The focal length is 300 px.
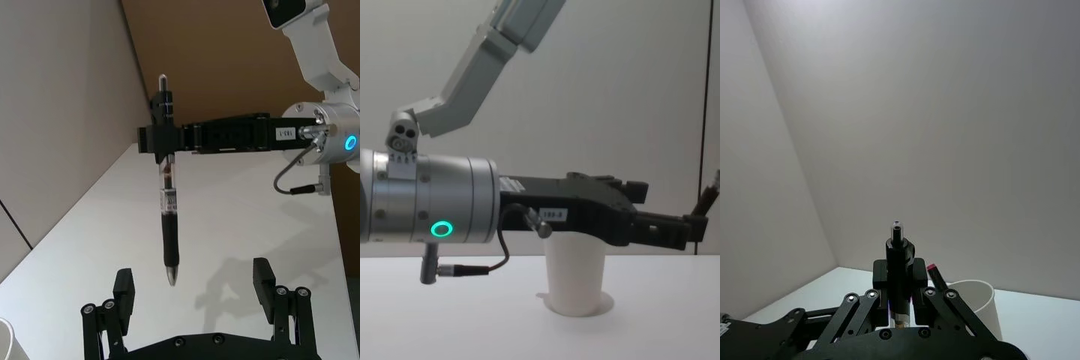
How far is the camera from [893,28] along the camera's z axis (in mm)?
562

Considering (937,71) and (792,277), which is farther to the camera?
(792,277)

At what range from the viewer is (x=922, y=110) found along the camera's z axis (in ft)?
1.886

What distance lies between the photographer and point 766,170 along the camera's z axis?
90.8 cm

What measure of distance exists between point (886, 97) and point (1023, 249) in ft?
1.315

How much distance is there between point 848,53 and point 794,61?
251mm

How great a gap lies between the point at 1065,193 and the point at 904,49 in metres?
0.377

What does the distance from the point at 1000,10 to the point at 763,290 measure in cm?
91.4

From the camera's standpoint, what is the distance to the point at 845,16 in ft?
2.113

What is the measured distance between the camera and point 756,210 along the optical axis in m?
0.875

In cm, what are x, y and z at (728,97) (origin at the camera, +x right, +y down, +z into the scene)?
(-50.6, -24.5, 85.2)

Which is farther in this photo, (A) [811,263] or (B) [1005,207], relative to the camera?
(A) [811,263]

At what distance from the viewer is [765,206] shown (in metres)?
0.894

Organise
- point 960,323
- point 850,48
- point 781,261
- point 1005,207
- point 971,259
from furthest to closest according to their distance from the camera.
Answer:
point 781,261 > point 850,48 > point 971,259 > point 1005,207 > point 960,323

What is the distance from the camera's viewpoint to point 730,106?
2.797 ft

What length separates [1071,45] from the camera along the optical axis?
379 mm

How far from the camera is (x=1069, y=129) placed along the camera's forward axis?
41.0 centimetres

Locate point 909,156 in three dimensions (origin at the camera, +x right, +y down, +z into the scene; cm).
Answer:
(2.0, -5.1, 63.7)

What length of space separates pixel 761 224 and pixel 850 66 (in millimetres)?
541

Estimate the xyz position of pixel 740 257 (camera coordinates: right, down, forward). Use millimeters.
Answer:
(-461, 225, 836)

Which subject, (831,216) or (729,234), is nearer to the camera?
(729,234)

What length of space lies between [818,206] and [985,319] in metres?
0.767

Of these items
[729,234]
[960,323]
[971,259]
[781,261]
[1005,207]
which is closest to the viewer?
[960,323]
